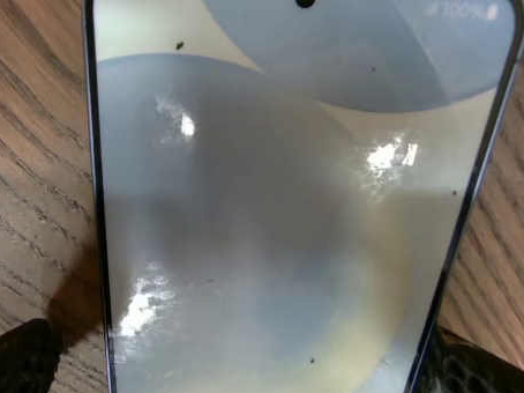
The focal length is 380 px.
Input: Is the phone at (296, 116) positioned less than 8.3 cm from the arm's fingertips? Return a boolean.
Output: True
